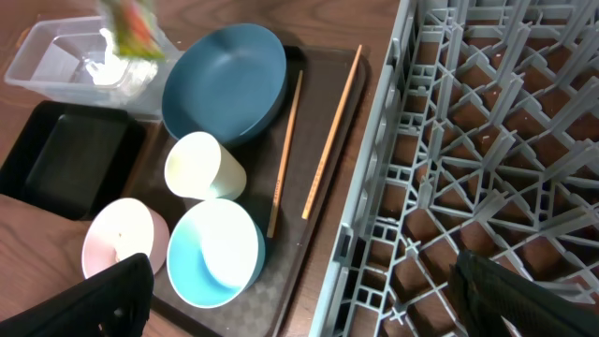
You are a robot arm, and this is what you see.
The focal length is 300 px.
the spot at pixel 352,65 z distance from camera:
414 mm.
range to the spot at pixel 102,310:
72 mm.
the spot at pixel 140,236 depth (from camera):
433 mm.
